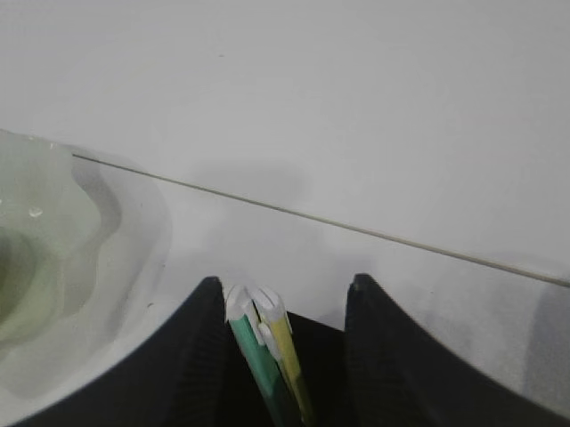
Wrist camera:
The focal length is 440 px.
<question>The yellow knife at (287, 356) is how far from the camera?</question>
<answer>It's roughly 216 mm from the lens.</answer>
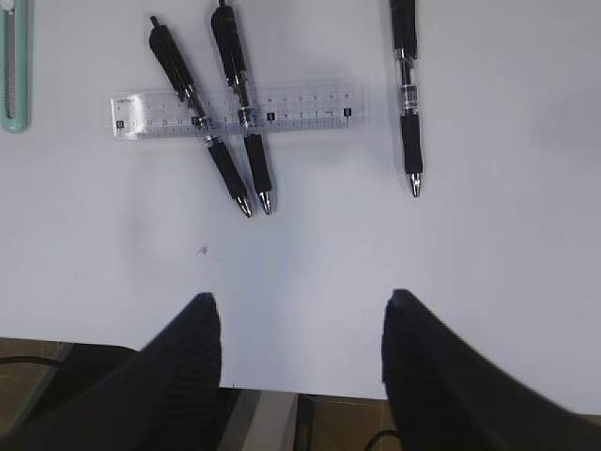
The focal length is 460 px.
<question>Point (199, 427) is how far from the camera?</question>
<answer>It's roughly 100 mm from the lens.</answer>
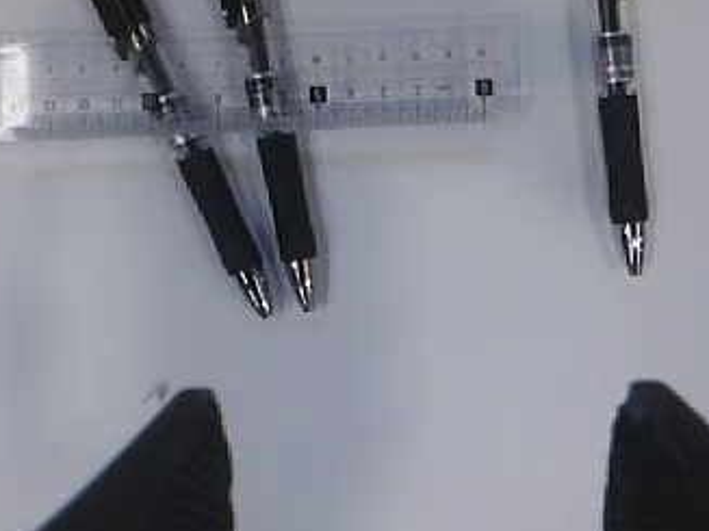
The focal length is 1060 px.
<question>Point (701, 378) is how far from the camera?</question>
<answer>It's roughly 321 mm from the lens.</answer>
